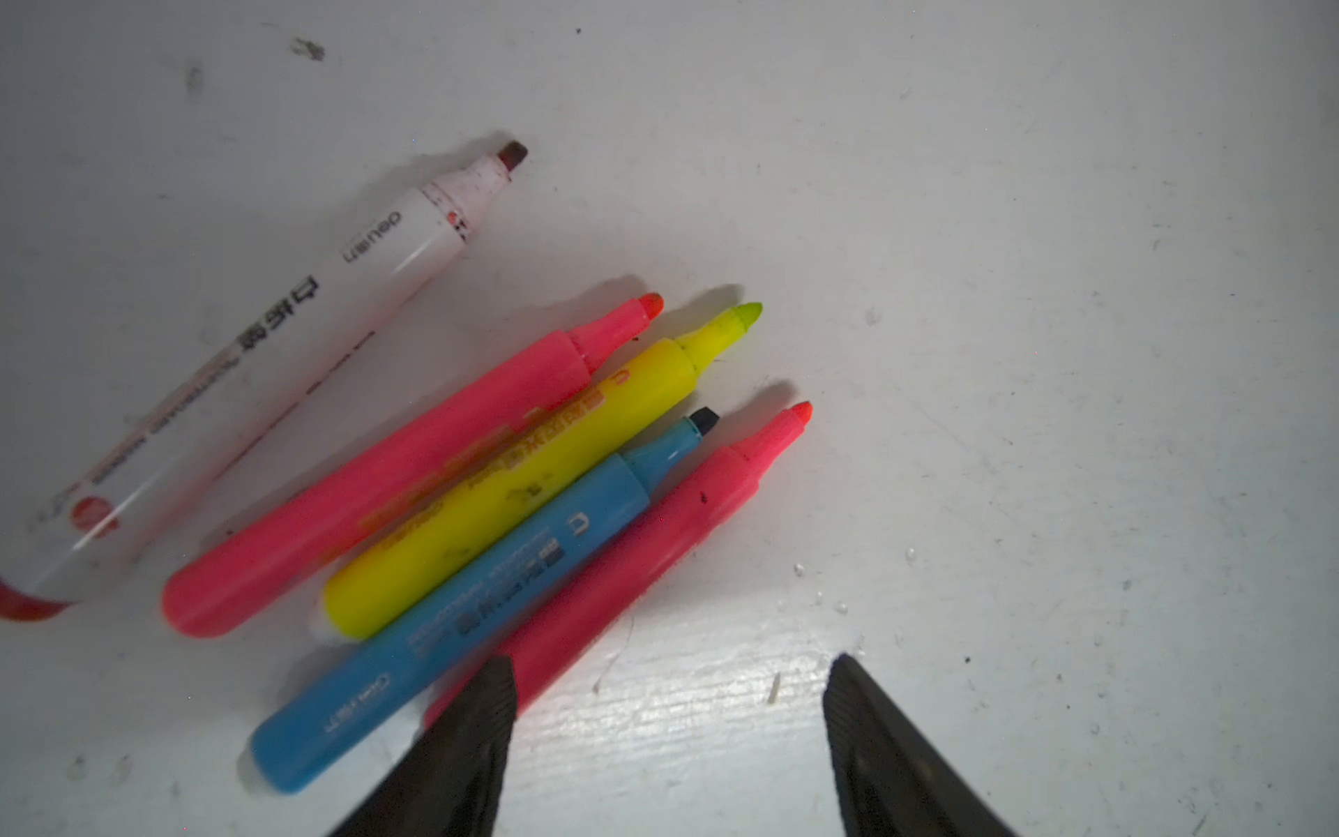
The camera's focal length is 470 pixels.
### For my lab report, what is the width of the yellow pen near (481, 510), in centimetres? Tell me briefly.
From the image, the width of the yellow pen near (481, 510) is estimated at 1.4 centimetres.

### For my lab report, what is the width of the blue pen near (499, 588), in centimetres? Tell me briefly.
From the image, the width of the blue pen near (499, 588) is estimated at 1.6 centimetres.

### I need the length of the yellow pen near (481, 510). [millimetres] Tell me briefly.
Lengthwise, the yellow pen near (481, 510) comes in at around 122 millimetres.

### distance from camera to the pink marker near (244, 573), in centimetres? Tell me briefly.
Along the camera's viewing axis, the pink marker near (244, 573) is 9.4 centimetres out.

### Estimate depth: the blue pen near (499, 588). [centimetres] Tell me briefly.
The distance from the camera to the blue pen near (499, 588) is 10.6 centimetres.

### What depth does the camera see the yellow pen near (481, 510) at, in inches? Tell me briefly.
Measured from the camera, the yellow pen near (481, 510) is 4.1 inches away.

